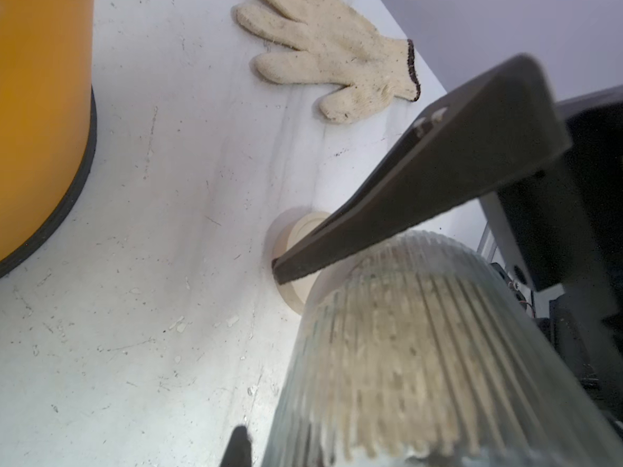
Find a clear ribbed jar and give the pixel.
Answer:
(411, 372)

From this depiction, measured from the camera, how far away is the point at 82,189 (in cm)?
20.8

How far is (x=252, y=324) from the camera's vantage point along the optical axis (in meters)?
0.252

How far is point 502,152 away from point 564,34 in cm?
48.4

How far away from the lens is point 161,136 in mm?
248

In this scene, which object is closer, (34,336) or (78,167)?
(34,336)

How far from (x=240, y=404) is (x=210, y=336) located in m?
0.048

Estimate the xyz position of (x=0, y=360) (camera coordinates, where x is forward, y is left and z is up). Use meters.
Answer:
(0.167, 0.161, -0.061)

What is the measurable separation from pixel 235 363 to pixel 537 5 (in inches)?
19.33

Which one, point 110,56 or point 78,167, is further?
point 110,56

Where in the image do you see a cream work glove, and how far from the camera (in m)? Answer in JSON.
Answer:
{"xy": [327, 54], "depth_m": 0.357}

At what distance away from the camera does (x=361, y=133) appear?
37.1cm

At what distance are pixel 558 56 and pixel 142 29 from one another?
1.548 ft

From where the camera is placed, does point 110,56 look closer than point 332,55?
Yes

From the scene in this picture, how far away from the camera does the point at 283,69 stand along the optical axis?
1.058 feet

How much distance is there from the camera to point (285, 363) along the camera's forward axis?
259 millimetres

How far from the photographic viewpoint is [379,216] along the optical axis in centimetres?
9.7

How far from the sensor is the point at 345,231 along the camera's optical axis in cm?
10.2

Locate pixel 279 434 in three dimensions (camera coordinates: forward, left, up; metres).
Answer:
(0.065, 0.006, -0.035)
